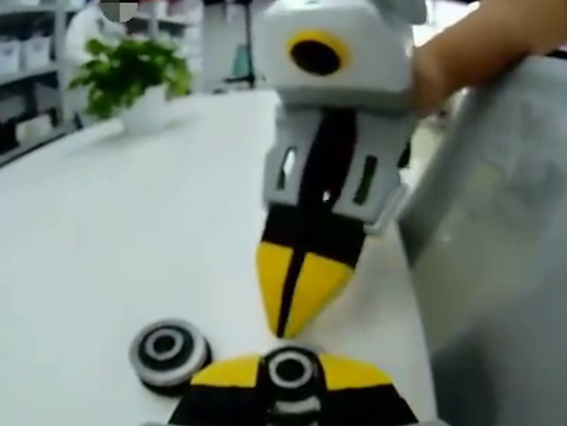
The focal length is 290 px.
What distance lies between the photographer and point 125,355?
5.58 inches

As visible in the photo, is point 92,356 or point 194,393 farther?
point 92,356

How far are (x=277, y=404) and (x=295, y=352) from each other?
2.6 centimetres

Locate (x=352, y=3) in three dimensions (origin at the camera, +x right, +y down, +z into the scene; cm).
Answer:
(2.4, -7.2, 8.0)

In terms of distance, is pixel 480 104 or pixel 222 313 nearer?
pixel 222 313

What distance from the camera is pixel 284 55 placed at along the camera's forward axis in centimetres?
10.5

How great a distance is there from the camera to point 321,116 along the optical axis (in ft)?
0.49

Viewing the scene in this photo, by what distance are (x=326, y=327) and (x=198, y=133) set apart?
599mm

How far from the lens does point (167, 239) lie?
0.26 metres

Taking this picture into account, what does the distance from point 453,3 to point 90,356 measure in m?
5.79

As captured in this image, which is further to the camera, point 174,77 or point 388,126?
point 174,77

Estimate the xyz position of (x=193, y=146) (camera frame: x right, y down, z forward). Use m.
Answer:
(-0.175, -0.129, 0.543)

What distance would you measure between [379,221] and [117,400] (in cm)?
16.5

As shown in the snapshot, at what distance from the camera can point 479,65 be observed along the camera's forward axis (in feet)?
0.57

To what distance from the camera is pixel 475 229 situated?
0.645 ft

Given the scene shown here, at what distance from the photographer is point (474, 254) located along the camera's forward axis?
19.0 cm

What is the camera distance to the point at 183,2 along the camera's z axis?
3.23 metres

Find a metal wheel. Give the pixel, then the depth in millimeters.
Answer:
(292, 372), 114 millimeters
